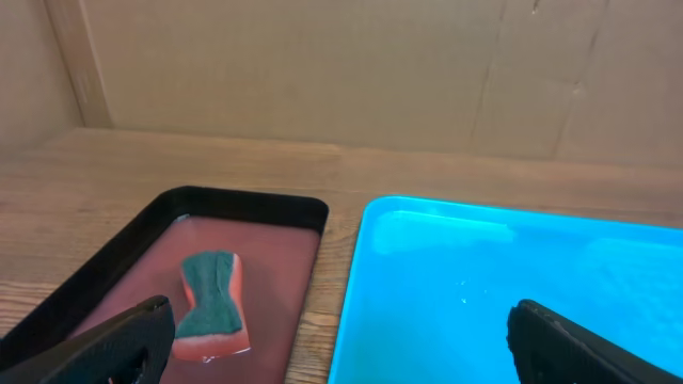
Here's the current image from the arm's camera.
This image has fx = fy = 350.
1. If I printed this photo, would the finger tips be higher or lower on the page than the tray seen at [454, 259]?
lower
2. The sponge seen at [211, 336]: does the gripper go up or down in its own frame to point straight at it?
down
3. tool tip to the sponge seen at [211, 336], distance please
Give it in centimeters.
18.6 cm
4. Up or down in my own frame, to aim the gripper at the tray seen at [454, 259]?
down
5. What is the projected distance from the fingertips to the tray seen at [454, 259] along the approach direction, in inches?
8.8 in
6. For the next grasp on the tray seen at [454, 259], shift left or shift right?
right
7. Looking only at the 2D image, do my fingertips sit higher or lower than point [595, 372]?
higher
